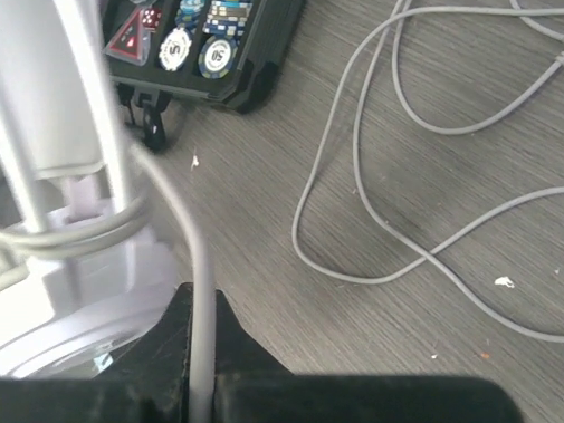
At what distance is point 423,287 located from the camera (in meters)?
0.336

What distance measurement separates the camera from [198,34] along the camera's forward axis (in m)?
0.414

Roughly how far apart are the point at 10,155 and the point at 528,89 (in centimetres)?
30.1

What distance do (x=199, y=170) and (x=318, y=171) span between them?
4.99 inches

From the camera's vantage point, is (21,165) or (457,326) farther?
(457,326)

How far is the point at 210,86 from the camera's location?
1.315 ft

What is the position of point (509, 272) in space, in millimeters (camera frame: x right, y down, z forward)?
(136, 38, 312)

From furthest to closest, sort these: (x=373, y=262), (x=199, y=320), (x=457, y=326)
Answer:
(x=373, y=262)
(x=457, y=326)
(x=199, y=320)

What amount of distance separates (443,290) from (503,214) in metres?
0.059

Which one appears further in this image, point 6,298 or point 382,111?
point 382,111

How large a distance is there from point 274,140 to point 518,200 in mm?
192

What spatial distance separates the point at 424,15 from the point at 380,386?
15.00 inches

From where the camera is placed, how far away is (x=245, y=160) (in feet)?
1.422

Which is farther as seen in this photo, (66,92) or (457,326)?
(457,326)

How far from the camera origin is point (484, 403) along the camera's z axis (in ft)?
0.115

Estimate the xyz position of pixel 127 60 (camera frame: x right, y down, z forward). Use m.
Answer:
(-0.152, -0.149, 0.467)

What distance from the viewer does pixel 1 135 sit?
0.381 ft

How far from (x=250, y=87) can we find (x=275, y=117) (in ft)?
0.121

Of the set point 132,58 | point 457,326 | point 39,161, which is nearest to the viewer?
point 39,161

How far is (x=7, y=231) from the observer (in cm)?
13.8

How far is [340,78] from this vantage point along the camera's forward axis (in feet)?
1.305

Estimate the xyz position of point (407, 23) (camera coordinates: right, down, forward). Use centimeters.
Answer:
(8.9, -13.7, 37.7)

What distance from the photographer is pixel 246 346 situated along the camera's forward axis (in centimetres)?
9.3
